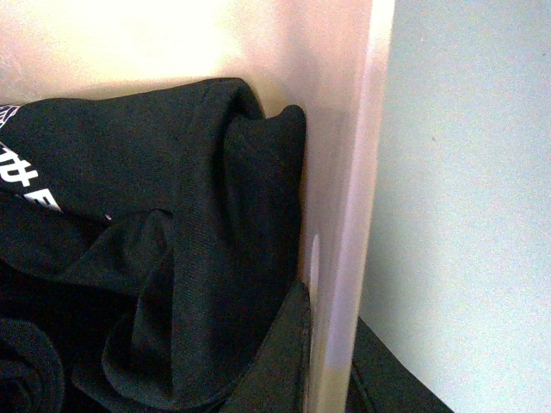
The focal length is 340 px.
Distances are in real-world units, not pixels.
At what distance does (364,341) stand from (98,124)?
16.6 centimetres

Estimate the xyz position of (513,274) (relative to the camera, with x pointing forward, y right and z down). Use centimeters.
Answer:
(30.6, 21.4, 5.7)

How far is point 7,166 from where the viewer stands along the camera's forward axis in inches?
8.00

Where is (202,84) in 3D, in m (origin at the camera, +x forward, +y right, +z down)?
(0.147, -0.031, -0.054)

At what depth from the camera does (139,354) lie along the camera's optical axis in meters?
0.13

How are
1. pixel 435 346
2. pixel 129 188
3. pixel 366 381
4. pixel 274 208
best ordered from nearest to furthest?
pixel 366 381, pixel 274 208, pixel 129 188, pixel 435 346

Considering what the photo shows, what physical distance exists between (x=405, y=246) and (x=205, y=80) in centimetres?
23.4

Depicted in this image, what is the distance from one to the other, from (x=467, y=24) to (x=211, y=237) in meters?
0.34

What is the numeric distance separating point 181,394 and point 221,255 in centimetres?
4.5

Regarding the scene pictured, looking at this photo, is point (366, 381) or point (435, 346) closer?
point (366, 381)

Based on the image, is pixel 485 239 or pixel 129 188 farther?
pixel 485 239

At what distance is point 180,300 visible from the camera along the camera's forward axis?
0.363 feet

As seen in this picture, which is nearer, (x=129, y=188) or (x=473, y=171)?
(x=129, y=188)

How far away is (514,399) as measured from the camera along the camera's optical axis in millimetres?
297

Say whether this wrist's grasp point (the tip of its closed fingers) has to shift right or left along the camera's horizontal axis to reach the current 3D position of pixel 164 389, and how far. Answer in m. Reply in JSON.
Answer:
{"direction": "left", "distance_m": 0.047}

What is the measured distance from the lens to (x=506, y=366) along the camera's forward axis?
0.30 meters

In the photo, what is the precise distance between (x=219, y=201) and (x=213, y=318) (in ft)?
0.13

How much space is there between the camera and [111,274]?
0.630 feet

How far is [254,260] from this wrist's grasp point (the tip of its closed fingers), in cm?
2.6

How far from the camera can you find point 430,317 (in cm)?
30.3

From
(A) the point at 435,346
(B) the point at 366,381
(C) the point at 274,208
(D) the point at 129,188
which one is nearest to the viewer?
(B) the point at 366,381

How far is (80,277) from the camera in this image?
19.4 centimetres

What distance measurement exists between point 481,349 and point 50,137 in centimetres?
36.5

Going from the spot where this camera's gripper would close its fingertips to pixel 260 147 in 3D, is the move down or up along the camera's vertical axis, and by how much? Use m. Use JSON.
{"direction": "up", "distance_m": 0.046}

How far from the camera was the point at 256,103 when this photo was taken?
14.7 cm

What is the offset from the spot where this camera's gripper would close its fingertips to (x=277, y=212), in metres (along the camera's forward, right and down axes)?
(0.025, -0.007, -0.022)

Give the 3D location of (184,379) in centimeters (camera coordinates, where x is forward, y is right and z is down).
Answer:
(10.7, -2.9, 5.3)
